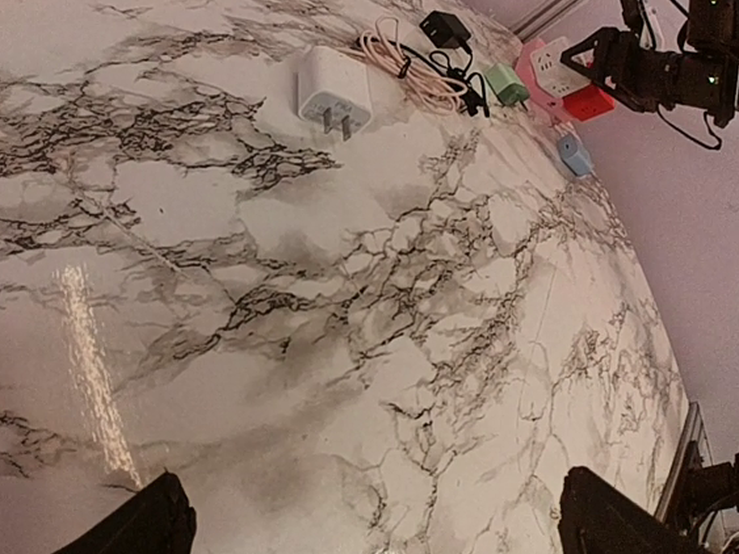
Question: At what distance from the camera does the spot at (148, 418) appear, in cm?
Answer: That's 13.6 cm.

Question: For this image, determine the depth of the spot at (265, 74). (Unit: cm)
Answer: Its depth is about 23.9 cm.

Question: What's the distance from my viewpoint to the spot at (250, 75), in cm?
Answer: The depth is 22.9 cm.

Question: Tell me how far it is between the spot at (87, 380) and the spot at (525, 452). (Unit: cm)
Answer: It's about 24.4 cm.

Question: The spot at (204, 391) and the spot at (525, 452): which of them is farther from the lens?
Answer: The spot at (525, 452) is the farther one.

